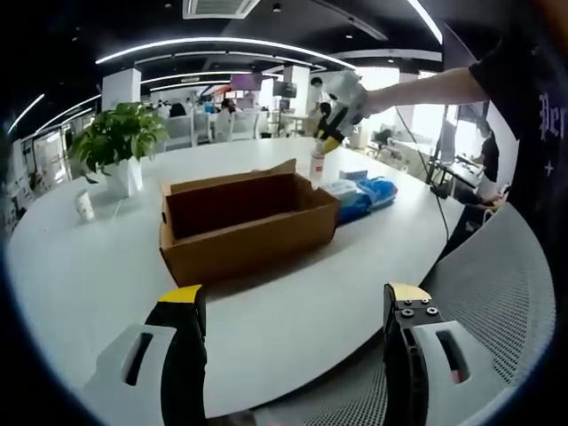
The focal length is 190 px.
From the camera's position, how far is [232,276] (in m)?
0.266

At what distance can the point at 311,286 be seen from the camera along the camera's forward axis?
270mm

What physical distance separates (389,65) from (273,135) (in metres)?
4.026

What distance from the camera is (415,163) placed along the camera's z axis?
6.939 feet

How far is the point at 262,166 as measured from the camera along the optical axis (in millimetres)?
715

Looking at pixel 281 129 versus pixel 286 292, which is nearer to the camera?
pixel 286 292

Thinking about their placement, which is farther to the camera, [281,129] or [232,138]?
[281,129]

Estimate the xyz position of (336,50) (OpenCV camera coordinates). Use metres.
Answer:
(1.298, -4.466, 3.922)

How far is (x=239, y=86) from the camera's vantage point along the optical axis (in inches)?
111.55

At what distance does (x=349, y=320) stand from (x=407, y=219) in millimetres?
363

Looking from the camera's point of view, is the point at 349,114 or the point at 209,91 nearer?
the point at 349,114

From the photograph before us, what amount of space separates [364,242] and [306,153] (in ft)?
2.198

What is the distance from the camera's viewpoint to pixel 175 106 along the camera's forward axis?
2000mm

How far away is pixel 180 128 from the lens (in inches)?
78.26

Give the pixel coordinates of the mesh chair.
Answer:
(497, 284)

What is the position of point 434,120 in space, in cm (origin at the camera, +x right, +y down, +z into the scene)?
(359.7, -214.7, 335.4)

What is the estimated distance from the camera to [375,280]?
28.1cm

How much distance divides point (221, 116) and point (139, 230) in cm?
246.3
